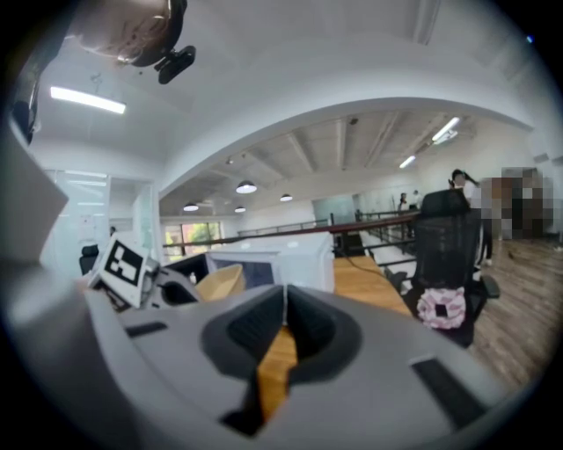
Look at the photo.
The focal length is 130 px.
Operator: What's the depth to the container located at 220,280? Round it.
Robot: 33 cm
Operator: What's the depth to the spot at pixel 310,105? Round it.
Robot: 110 cm
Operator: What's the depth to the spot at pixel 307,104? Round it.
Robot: 111 cm
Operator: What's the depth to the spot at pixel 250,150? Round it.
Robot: 393 cm
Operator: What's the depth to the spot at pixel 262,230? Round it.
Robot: 683 cm
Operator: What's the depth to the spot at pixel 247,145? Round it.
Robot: 155 cm
